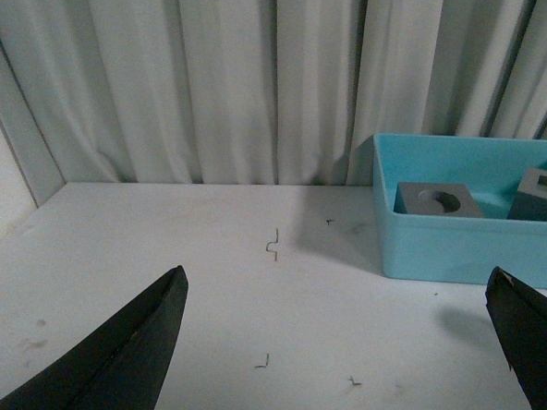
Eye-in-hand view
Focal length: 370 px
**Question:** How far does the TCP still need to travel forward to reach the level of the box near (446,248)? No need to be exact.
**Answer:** 25 centimeters

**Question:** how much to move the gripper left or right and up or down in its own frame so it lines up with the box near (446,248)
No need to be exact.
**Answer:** right 16 centimeters, down 19 centimeters

